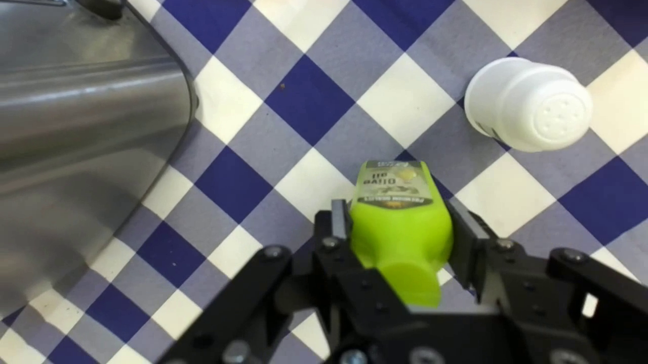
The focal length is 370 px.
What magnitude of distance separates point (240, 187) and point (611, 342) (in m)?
0.217

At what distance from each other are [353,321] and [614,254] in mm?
229

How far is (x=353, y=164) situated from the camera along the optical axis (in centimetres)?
24.7

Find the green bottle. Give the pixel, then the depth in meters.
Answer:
(397, 243), 0.134 meters

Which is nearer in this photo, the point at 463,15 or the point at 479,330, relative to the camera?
the point at 479,330

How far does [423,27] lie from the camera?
0.216m

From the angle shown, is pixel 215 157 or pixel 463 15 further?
pixel 215 157

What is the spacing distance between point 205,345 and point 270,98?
0.604 ft

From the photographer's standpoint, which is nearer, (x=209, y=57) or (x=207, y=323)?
(x=207, y=323)

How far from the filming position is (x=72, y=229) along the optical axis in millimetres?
206

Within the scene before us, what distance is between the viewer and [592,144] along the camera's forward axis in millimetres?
220

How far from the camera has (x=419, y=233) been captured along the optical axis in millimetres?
138

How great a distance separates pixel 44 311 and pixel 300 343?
0.232m

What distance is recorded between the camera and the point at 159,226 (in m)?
0.285

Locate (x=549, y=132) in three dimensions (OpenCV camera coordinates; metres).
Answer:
(0.093, -0.021, 0.154)

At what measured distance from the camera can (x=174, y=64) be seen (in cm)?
22.1

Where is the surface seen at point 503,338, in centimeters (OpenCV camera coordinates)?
(4.3, 3.7, 8.8)

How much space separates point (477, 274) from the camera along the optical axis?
0.441 ft
